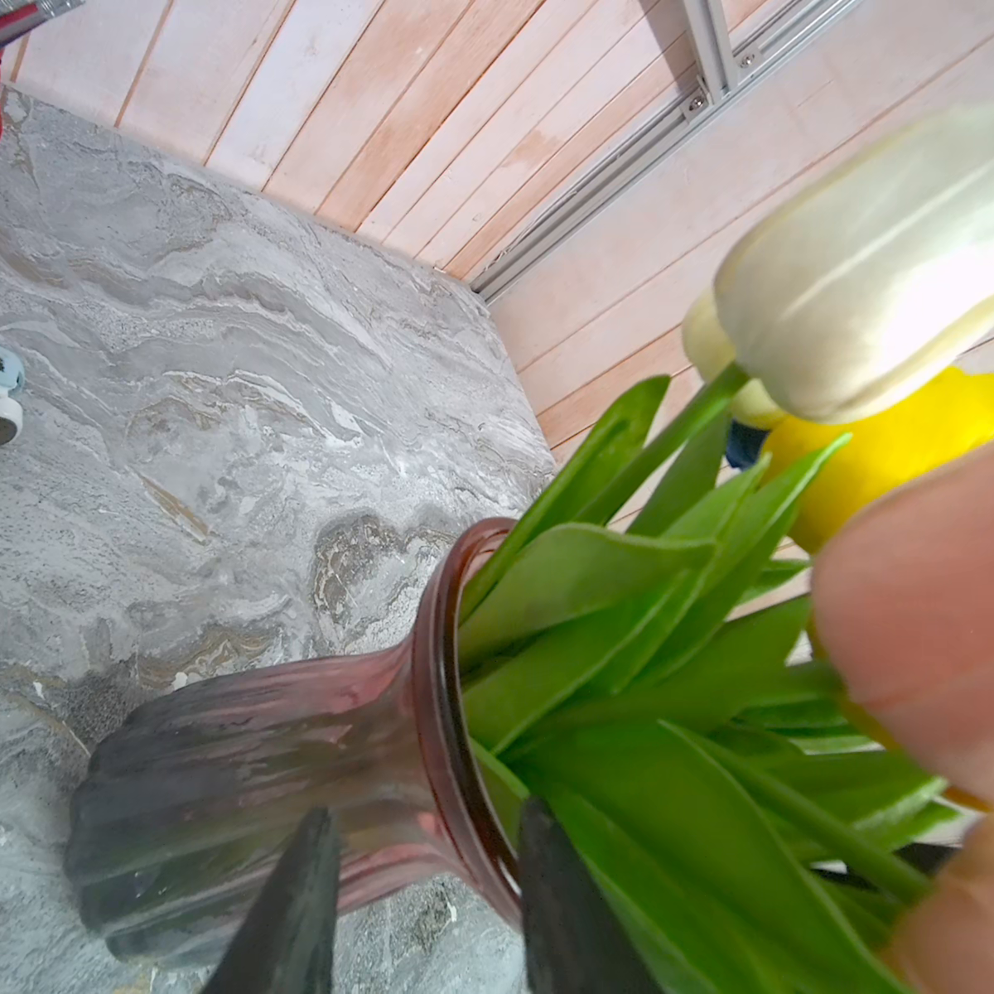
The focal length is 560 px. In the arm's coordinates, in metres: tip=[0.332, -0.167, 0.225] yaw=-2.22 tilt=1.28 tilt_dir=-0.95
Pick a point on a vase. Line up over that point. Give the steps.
Vase: at (253, 775)
Spot straight below the gripper: (431, 823)
Error right in the image ≈ 0.017 m (measured parallel to the ground, though from here the point appears left of the landing spot)
Error up in the image ≈ 0.030 m
Image right, in the arm's axes = (cos(yaw), sin(yaw)) = (cos(-2.22), sin(-2.22)) = (-0.605, -0.797)
Image up, in the arm's axes = (-sin(yaw), cos(yaw)) = (0.797, -0.605)
Move = error right × image right + error up × image up = 0.017 × (-0.605, -0.797) + 0.030 × (0.797, -0.605) = (0.014, -0.032) m
Target = tip + move = (0.332, -0.167) + (0.014, -0.032) = (0.346, -0.199) m
Length of the move = √(0.014² + (-0.032)²) = 0.035 m
Lined up before the move (within 0.02 m)? 0.035 ≥ 0.02, so no
